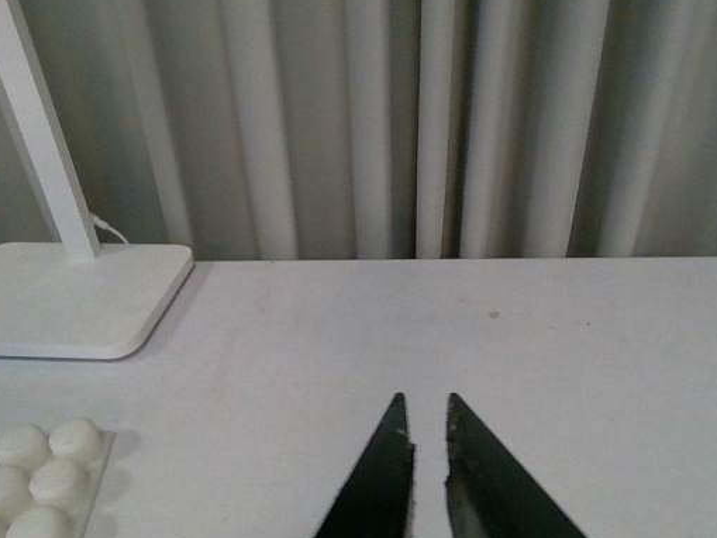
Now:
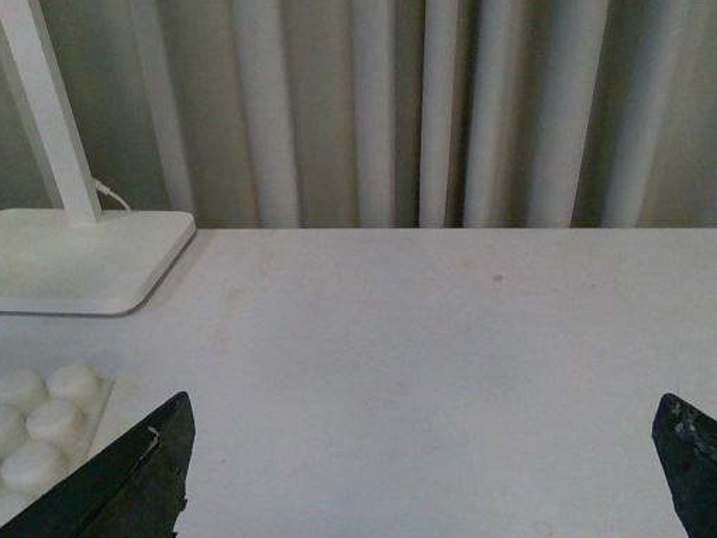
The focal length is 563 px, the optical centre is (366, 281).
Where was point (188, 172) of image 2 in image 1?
[185, 204]
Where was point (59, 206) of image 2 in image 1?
[57, 240]
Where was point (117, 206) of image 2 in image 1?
[115, 239]
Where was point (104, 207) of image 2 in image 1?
[102, 241]
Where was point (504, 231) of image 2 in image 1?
[502, 262]
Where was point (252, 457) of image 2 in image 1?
[253, 515]
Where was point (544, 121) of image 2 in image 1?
[540, 153]
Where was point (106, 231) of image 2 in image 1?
[104, 268]
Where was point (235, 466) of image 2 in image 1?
[236, 526]
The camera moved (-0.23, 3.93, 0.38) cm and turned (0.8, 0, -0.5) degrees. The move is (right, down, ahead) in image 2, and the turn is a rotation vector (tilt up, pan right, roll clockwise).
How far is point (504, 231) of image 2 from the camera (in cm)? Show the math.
In image 1: (502, 262)
Lens distortion: small
Corrected for the turn = (502, 262) rotated by (-0.8, 0, 0.5) degrees = (502, 271)
Disparity in y = 271 - 231 = 40 px
Pixels from centre = 271 - 281 = -10 px
Depth = (focal length · move down - pixels from centre · move ahead) / disparity = (563 · 3.93 - (-10) · 0.38) / 40 = (2212.59 - (-3.8)) / 40 = 2216.39 / 40 = 55.4 cm
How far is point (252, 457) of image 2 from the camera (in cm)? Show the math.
In image 1: (253, 515)
Lens distortion: small
Corrected for the turn = (253, 515) rotated by (-0.8, 0, 0.5) degrees = (250, 523)
Disparity in y = 523 - 457 = 66 px
Pixels from centre = 523 - 281 = 242 px
Depth = (focal length · move down - pixels from centre · move ahead) / disparity = (563 · 3.93 - 242 · 0.38) / 66 = (2212.59 - 91.96) / 66 = 2120.63 / 66 = 32.1 cm
